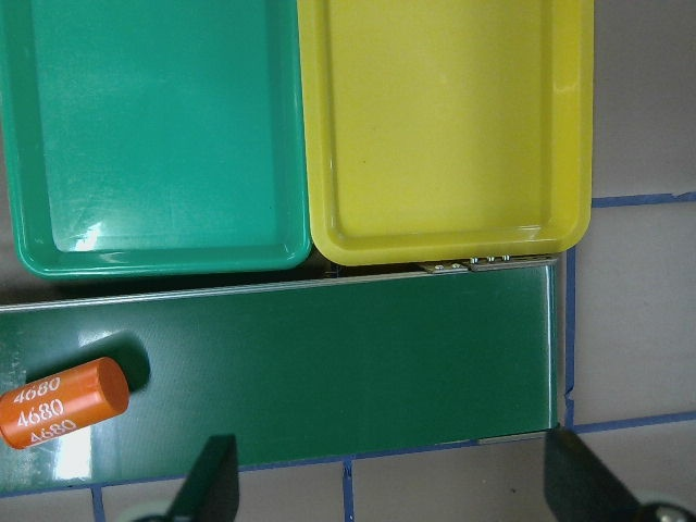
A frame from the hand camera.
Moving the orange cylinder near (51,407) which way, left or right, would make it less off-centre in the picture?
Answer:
right
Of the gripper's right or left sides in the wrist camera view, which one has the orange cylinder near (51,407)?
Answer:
left
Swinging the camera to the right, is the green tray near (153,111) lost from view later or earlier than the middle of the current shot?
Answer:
earlier
